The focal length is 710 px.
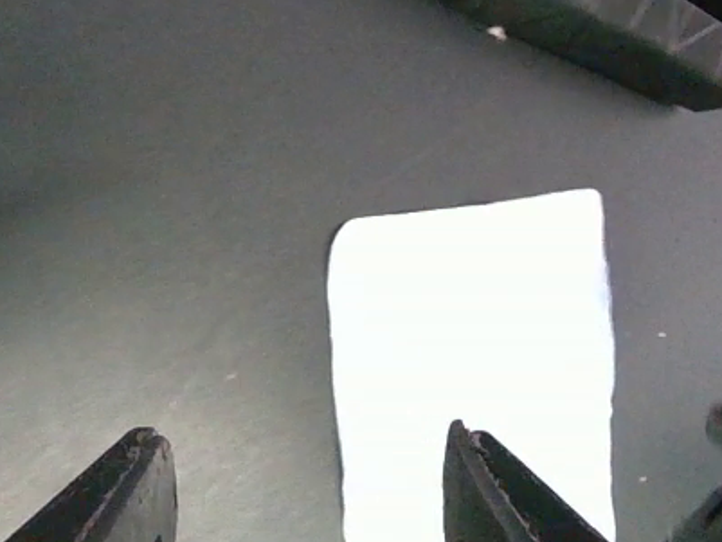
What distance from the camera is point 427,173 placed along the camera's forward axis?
0.683 feet

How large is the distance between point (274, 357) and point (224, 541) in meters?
0.045

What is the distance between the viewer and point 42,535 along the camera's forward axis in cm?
6.3

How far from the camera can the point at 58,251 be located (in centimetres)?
13.8

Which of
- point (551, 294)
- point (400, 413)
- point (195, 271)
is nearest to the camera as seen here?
point (195, 271)

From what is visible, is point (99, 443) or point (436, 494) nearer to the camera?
point (99, 443)

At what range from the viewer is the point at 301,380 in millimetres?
183

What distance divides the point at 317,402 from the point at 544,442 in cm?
10.8

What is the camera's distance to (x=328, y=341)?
0.616ft

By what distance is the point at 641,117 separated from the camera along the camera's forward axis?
29.1 centimetres

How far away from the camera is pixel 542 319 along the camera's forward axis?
25.4cm

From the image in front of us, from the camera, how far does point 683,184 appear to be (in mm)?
319

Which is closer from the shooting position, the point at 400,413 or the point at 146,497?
the point at 146,497

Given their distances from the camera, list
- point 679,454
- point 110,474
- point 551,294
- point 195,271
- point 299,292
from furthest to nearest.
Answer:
point 679,454
point 551,294
point 299,292
point 195,271
point 110,474

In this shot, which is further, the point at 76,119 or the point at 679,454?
the point at 679,454

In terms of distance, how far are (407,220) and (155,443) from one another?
0.129 m

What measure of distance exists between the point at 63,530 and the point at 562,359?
0.728 feet

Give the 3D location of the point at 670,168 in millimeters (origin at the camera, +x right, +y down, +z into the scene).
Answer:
(132, -44, 311)

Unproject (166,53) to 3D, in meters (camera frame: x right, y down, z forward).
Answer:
(-0.043, -0.048, 0.150)

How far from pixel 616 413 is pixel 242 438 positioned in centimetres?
17.8

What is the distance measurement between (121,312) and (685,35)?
20.8 centimetres

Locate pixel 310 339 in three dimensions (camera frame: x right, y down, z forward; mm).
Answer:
(-13, 17, 184)

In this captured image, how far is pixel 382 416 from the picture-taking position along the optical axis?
0.204 meters
